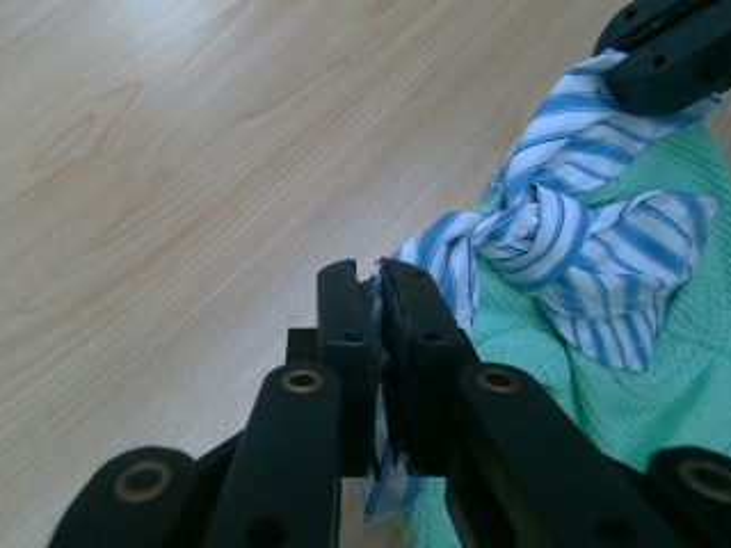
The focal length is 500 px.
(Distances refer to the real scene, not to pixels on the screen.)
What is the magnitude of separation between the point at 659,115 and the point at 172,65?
0.19 m

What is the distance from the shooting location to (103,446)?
0.15 m

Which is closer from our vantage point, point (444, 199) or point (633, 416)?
point (633, 416)

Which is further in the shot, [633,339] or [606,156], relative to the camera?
[633,339]

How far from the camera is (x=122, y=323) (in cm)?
17.0

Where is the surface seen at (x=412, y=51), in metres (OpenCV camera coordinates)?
(0.022, -0.106, 0.239)

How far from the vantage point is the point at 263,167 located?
204 mm

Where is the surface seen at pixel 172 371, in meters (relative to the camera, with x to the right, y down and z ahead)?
(-0.067, 0.034, 0.166)

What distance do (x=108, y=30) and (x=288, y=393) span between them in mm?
234

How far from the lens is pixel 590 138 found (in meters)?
0.15

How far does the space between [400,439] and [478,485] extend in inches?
0.62

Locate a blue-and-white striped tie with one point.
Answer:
(565, 229)

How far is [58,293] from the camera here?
0.17m

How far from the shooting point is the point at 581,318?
172mm

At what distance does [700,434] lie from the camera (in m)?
0.17

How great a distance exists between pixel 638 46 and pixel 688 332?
10.5cm

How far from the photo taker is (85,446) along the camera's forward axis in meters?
0.15

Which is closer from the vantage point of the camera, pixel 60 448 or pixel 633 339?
pixel 60 448
